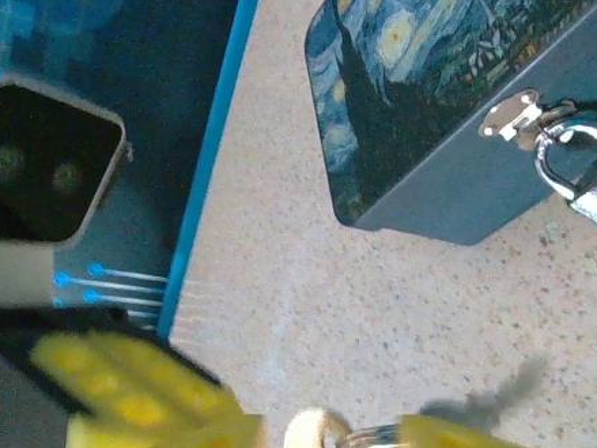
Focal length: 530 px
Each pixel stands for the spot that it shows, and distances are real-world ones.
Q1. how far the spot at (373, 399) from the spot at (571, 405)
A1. Around 0.126 m.

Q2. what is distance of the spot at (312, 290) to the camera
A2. Around 0.384 m.

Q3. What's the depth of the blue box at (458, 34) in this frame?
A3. Around 0.183 m.

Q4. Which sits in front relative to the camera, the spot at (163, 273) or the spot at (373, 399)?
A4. The spot at (373, 399).

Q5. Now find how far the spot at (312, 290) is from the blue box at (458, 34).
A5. Around 0.236 m.

